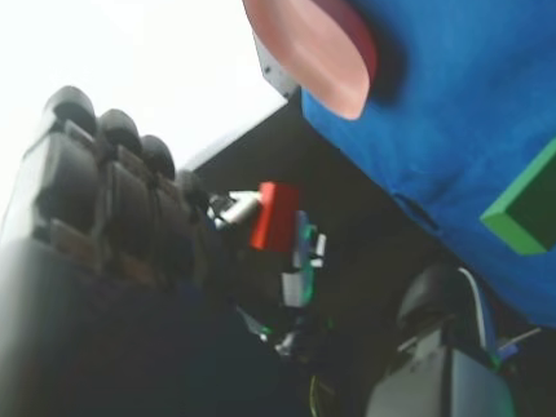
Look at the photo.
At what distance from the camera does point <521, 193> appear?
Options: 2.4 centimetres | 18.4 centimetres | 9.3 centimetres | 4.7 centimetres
18.4 centimetres

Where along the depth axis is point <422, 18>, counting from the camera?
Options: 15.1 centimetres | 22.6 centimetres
22.6 centimetres

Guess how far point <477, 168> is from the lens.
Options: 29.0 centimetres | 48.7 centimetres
29.0 centimetres

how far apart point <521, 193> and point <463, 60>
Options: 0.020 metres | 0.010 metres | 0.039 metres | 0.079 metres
0.079 metres

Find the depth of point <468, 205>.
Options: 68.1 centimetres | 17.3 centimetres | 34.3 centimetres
34.3 centimetres

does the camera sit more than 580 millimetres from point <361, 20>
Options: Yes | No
No

